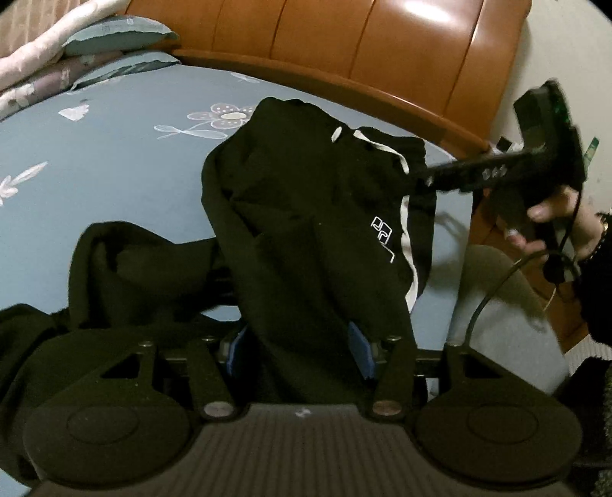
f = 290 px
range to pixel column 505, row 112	54.5cm
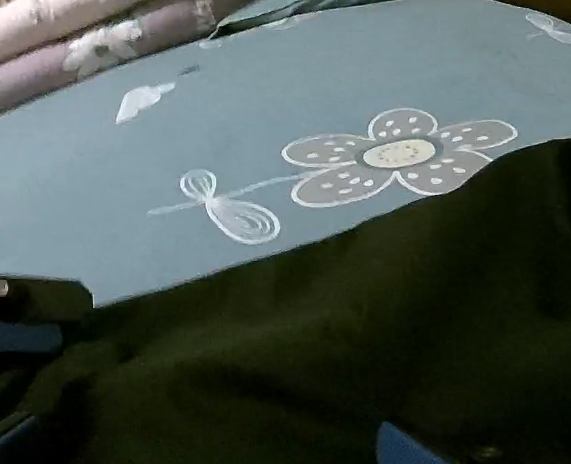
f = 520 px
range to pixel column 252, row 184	33.8cm
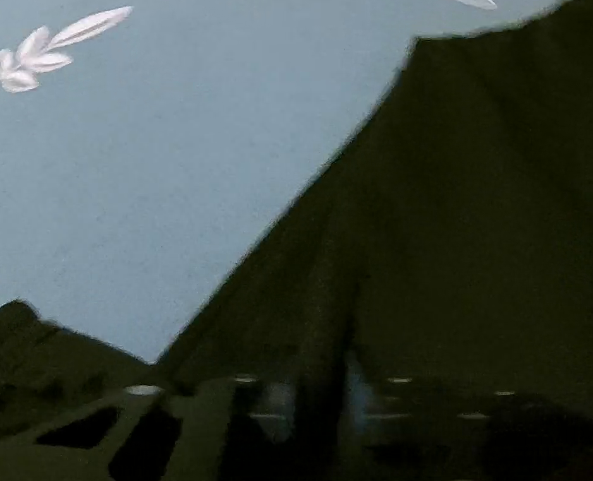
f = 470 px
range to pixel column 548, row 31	26.8cm
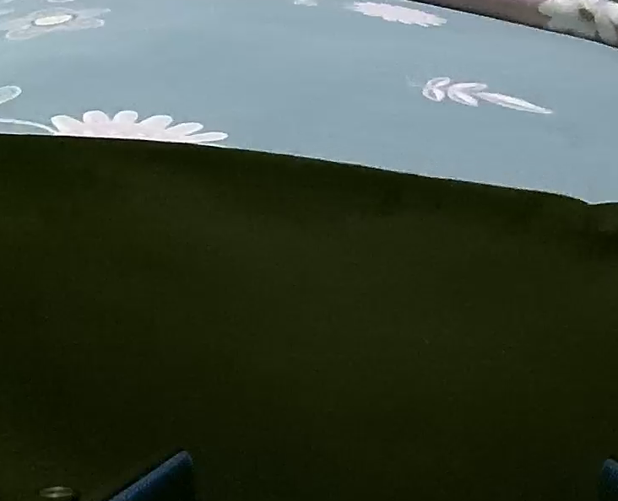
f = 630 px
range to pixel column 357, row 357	20.6cm
